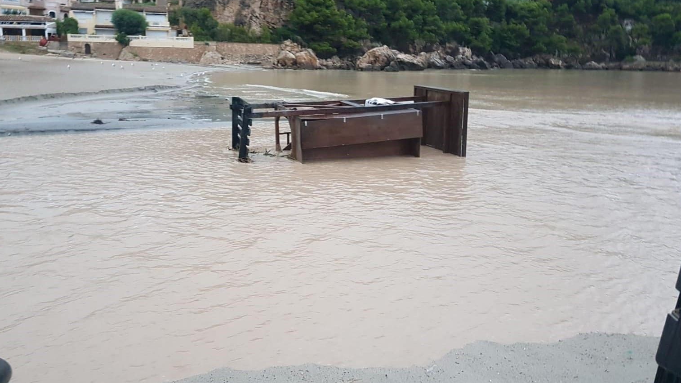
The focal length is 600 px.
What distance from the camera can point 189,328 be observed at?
4.67m

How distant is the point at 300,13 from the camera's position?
227 feet

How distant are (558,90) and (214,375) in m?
35.3

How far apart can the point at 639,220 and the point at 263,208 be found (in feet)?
16.3

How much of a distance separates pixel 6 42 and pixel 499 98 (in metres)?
53.7

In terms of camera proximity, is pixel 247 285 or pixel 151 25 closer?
pixel 247 285

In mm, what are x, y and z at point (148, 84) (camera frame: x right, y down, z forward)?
(-9107, -5053, 28202)

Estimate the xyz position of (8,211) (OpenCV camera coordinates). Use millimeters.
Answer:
(-4220, 254, 7568)

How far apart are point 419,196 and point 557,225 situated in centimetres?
210

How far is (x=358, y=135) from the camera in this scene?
1105 cm

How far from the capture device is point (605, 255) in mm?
6572

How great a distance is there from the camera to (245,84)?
33394 millimetres

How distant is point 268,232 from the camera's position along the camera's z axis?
697 centimetres

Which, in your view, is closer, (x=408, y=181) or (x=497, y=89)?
(x=408, y=181)

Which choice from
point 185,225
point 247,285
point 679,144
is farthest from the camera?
point 679,144

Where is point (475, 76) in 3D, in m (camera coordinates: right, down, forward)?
(12.32, -10.54, 54.75)

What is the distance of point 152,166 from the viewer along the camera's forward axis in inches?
414

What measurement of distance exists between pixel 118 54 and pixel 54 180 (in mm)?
55113

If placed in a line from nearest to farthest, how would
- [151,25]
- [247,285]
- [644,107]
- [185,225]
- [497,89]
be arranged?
[247,285] < [185,225] < [644,107] < [497,89] < [151,25]

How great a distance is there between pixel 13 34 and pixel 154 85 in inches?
1990

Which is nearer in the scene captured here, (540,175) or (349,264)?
(349,264)

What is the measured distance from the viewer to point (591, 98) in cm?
2903

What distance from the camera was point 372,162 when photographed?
36.8 feet
